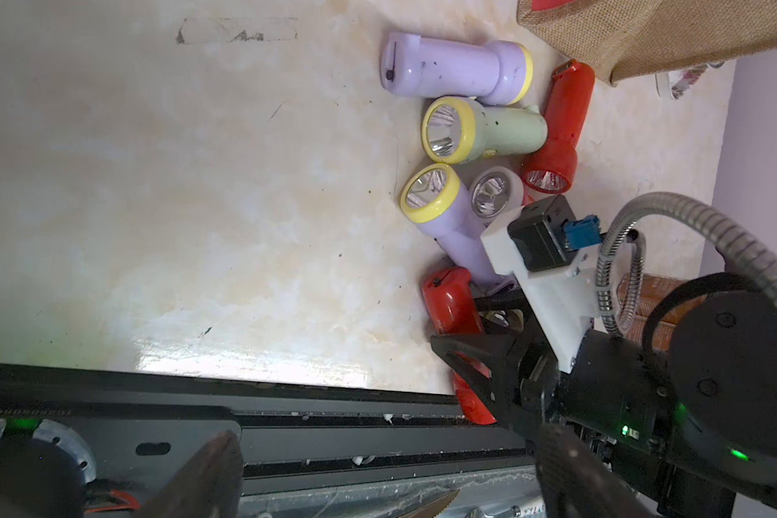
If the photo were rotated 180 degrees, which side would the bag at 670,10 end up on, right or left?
Left
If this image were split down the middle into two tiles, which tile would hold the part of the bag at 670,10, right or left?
Right
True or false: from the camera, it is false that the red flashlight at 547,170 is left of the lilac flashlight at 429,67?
True
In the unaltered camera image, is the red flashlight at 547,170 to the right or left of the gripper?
Right
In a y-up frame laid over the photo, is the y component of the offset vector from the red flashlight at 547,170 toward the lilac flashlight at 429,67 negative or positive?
Positive
